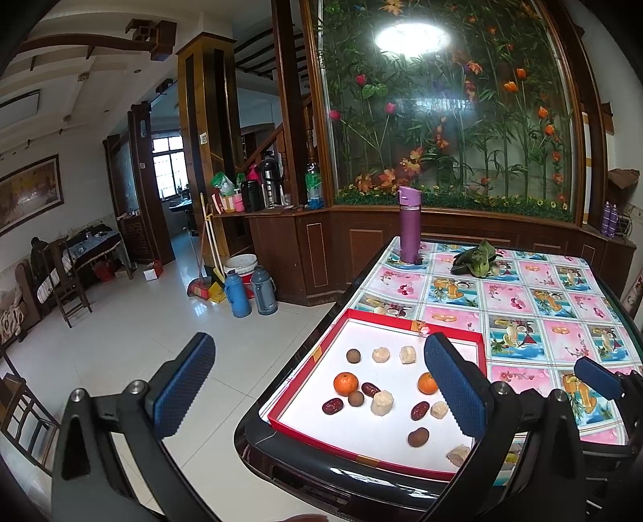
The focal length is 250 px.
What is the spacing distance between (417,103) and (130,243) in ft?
14.256

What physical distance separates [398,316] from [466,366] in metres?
0.426

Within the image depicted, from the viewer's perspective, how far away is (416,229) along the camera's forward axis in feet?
2.165

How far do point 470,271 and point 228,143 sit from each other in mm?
2162

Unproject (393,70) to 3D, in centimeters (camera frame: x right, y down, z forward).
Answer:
(46.2, -120.0, 112.1)

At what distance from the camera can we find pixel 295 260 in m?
1.748

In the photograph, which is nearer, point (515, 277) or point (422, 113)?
point (515, 277)

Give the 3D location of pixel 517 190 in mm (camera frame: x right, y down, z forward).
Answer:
(1243, -464, 1123)

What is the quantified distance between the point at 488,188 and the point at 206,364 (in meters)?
1.644

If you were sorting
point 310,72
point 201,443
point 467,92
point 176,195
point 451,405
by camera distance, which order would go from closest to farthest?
point 451,405 → point 201,443 → point 467,92 → point 310,72 → point 176,195

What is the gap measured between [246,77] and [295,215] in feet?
11.335

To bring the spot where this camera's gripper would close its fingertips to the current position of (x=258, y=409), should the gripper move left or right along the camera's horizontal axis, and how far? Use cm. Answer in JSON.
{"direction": "left", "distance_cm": 8.6}

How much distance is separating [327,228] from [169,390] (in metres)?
1.666

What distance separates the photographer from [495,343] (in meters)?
0.352

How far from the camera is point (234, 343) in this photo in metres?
1.541

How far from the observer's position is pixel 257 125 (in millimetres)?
4903

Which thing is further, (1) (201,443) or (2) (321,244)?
(2) (321,244)

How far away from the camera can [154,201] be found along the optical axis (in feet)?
9.539

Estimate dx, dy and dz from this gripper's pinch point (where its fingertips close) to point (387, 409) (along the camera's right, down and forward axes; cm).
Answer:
(8.8, 15.0, 13.6)

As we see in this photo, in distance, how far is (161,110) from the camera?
326.8cm

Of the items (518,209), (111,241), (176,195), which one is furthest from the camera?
(176,195)

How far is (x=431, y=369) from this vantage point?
97mm

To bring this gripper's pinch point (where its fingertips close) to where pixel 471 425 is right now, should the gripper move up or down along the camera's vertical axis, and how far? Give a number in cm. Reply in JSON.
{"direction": "down", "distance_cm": 2.0}

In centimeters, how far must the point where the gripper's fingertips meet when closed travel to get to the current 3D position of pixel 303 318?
164.3

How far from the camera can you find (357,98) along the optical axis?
1.312 metres

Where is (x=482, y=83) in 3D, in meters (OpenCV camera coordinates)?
(0.971, -1.071, 0.913)

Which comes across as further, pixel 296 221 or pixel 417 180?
pixel 296 221
